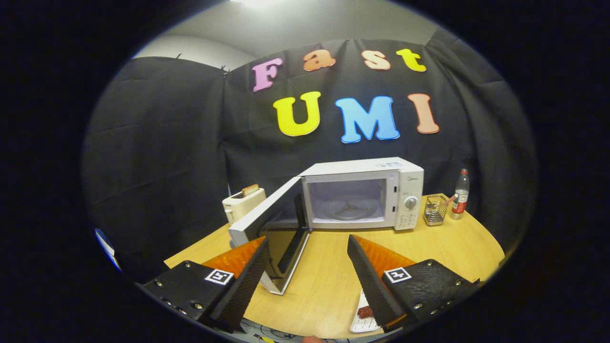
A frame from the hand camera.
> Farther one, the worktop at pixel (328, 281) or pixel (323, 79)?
pixel (323, 79)
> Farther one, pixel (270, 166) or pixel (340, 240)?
pixel (270, 166)
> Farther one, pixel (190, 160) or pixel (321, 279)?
pixel (190, 160)
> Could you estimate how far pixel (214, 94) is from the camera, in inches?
33.7
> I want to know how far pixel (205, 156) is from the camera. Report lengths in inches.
33.5
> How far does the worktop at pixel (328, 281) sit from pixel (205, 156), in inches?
40.0
